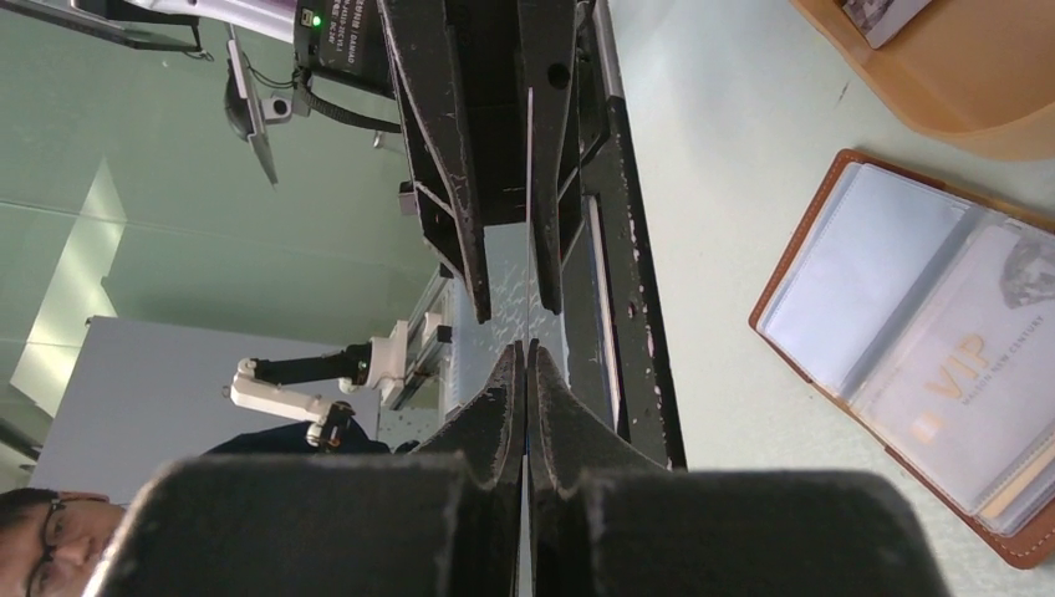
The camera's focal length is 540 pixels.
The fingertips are 175 millimeters off the tabletop.
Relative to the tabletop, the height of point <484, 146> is 180 millimeters.
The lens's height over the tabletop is 233 millimeters.
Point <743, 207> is 0 millimeters above the tabletop.
